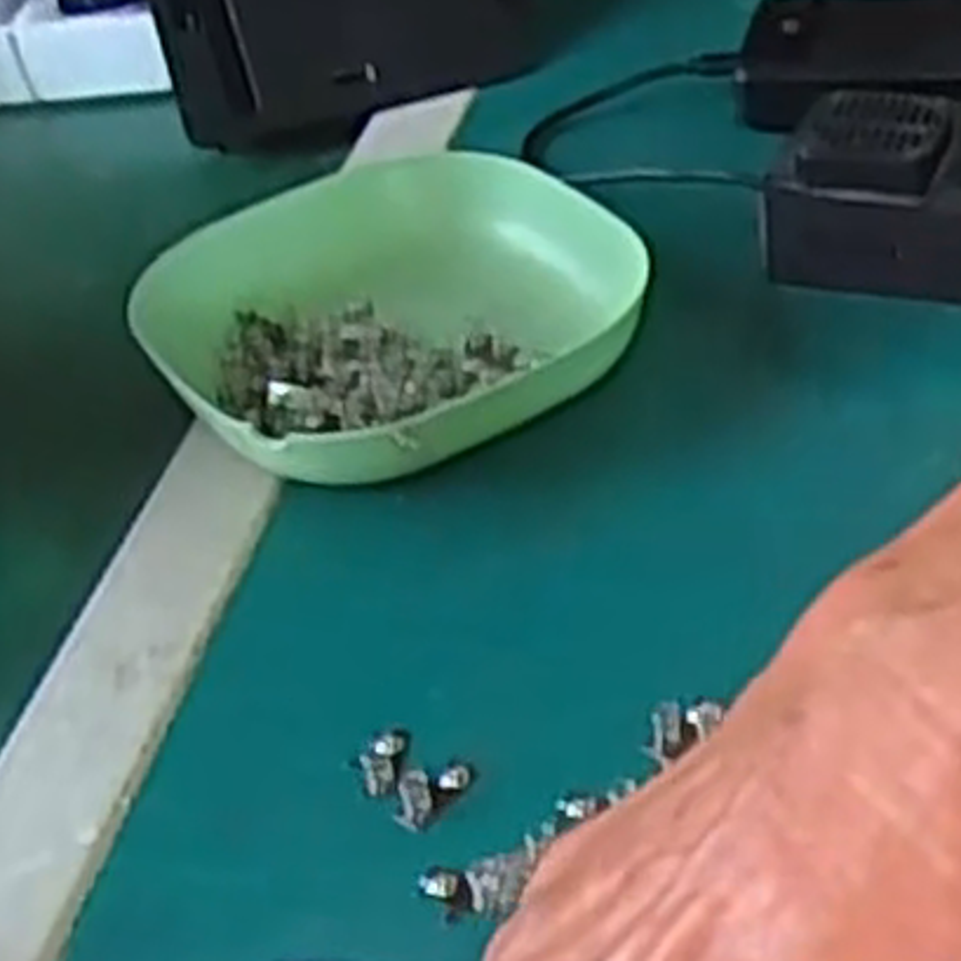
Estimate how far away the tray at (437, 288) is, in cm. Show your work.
Opposite edges: (188, 406), (618, 215)
Physical span ≈ 14.3 cm
Span in the image = sqrt((618 - 188)^2 + (406 - 215)^2) = 471 px
Focal length ≈ 1750 px
Depth = focal length * physical span / span in the image = 1750 * 14.3 / 471 = 53.1 cm
